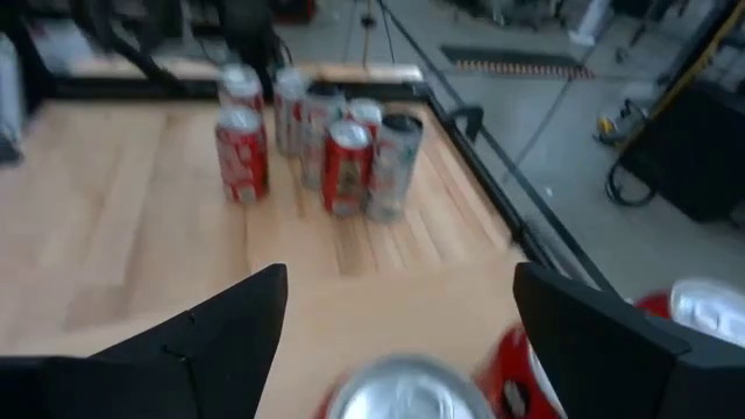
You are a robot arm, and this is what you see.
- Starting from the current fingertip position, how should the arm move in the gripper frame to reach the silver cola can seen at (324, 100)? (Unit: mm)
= left by 70, up by 20 and forward by 410
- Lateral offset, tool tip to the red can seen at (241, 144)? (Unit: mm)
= left by 171
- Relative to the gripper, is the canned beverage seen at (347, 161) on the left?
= Yep.
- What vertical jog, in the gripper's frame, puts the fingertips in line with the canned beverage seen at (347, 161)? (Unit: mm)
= down by 52
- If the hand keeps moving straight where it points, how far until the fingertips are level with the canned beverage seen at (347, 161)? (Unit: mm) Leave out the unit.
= 380
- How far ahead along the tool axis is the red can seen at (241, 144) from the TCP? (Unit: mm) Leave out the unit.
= 375
